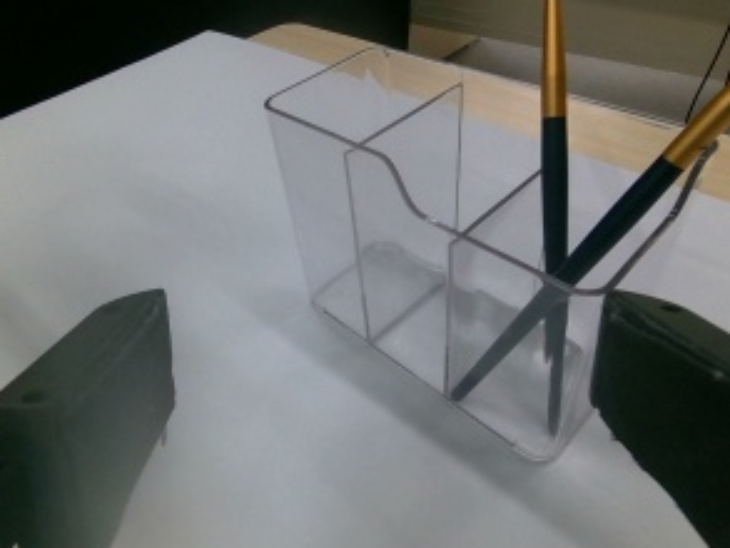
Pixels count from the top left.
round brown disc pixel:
Not in the image
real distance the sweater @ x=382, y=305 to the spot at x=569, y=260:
Not found
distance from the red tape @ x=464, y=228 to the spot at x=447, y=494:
No red tape in this image
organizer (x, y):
x=432, y=272
